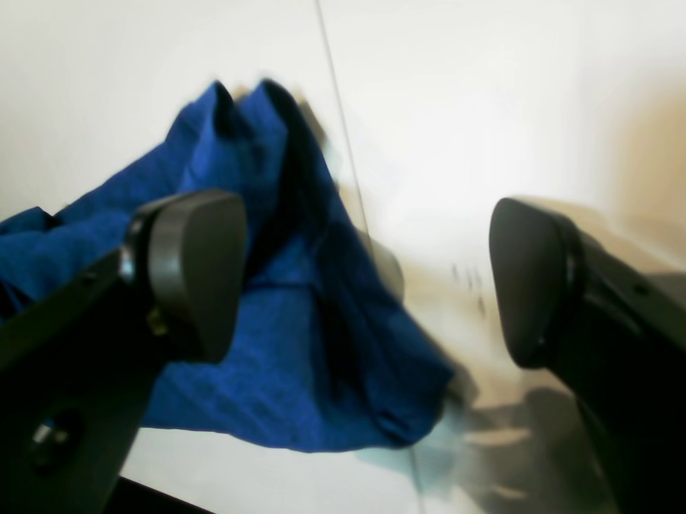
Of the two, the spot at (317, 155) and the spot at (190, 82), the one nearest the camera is the spot at (317, 155).
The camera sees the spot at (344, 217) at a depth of 140 mm.
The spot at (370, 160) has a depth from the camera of 130 mm.
